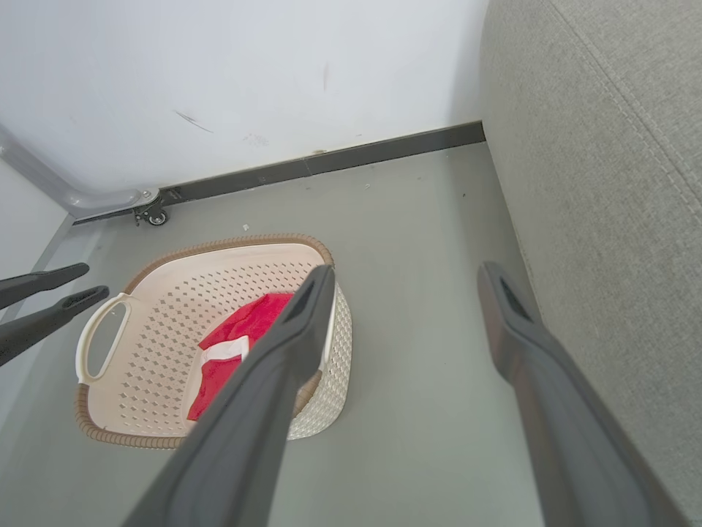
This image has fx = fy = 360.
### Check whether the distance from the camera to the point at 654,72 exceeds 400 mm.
No.

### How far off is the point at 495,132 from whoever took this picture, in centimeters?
About 41.8 cm.

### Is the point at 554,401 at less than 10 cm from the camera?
Yes.

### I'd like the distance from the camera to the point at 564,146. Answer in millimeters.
230 mm from the camera.

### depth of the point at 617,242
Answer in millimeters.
It's roughly 183 mm from the lens.

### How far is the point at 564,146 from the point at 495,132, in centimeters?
Straight line: 20.5 cm.

